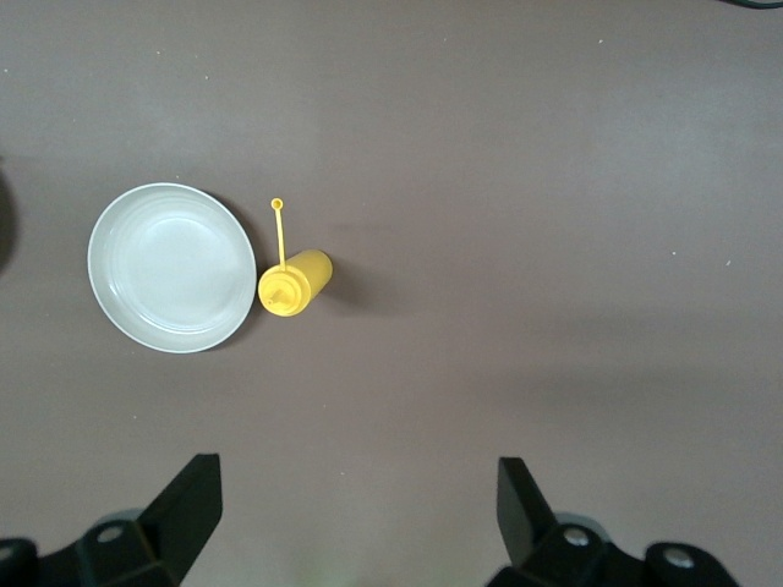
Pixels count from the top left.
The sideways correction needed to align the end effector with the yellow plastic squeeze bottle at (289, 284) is 8 centimeters left.
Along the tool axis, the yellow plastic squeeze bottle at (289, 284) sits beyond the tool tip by 25 centimeters.
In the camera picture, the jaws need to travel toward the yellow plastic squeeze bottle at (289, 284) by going up.
